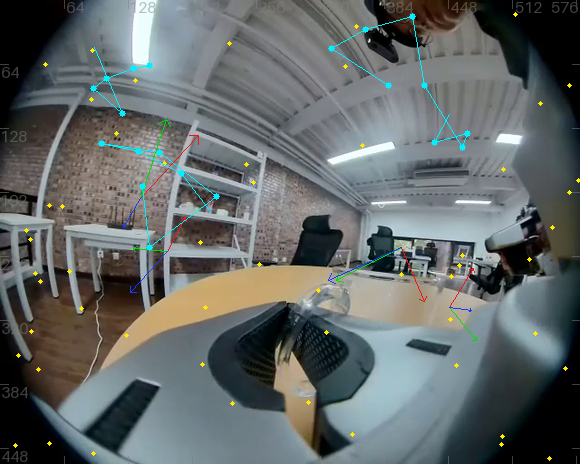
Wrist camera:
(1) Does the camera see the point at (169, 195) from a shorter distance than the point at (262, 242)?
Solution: Yep
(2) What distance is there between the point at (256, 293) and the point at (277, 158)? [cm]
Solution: Best guess: 272 centimeters.
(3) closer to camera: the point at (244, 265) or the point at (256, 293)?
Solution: The point at (256, 293) is closer.
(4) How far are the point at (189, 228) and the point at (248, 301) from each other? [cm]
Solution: About 184 centimeters.
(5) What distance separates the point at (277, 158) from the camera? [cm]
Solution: About 257 centimeters.
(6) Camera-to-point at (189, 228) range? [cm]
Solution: Roughly 166 centimeters from the viewpoint.
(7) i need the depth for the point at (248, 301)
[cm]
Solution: The camera is 32 centimeters from the point at (248, 301).
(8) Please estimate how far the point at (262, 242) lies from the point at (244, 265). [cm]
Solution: approx 76 centimeters
